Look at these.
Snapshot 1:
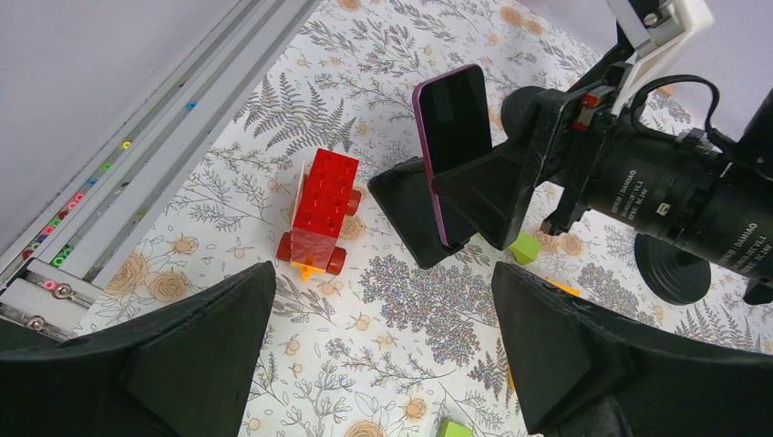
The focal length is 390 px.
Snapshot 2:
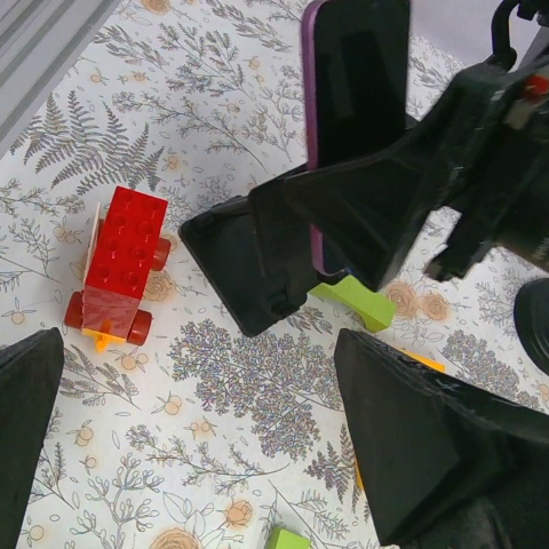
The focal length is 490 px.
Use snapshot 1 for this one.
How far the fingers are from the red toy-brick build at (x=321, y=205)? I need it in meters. 0.133
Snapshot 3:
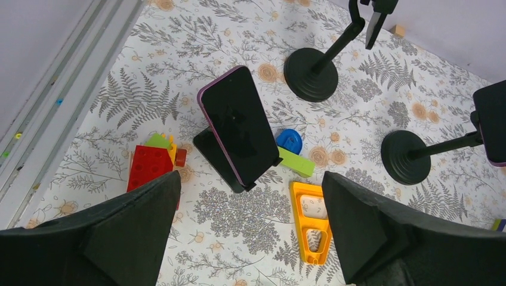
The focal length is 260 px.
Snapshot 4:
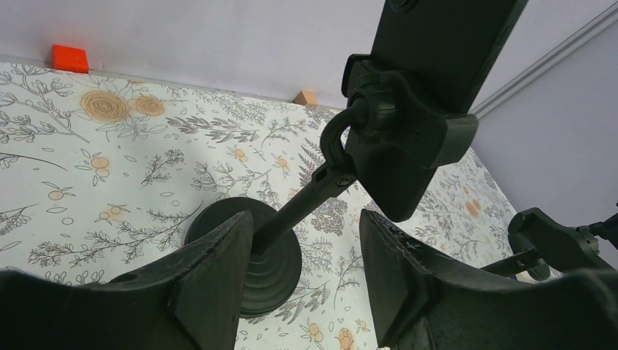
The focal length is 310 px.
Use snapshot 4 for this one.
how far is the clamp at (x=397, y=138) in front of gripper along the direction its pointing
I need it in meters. 0.032
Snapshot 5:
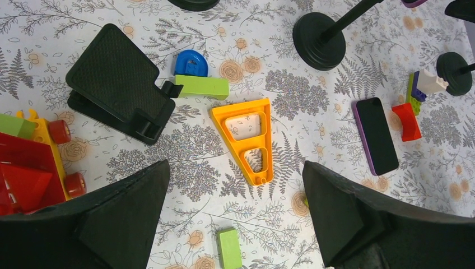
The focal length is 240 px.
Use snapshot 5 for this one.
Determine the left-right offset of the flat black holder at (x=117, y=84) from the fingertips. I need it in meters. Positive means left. 0.110
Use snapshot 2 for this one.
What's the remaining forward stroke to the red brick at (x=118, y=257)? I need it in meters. 0.101
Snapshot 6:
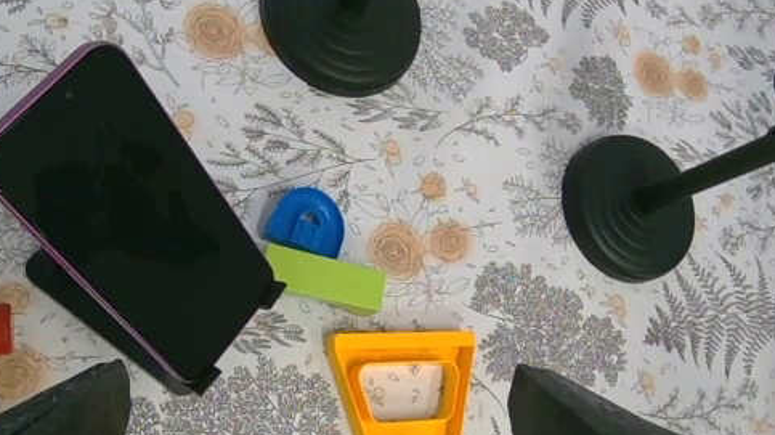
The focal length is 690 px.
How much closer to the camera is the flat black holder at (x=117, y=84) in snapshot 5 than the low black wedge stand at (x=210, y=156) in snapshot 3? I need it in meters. 0.180
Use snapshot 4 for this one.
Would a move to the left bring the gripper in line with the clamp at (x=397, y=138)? No.
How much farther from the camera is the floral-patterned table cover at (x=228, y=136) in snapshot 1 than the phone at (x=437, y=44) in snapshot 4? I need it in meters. 0.265
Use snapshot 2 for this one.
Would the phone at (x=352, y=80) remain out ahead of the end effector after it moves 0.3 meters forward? No.
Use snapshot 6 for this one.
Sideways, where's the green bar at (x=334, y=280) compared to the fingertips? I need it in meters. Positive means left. -0.007
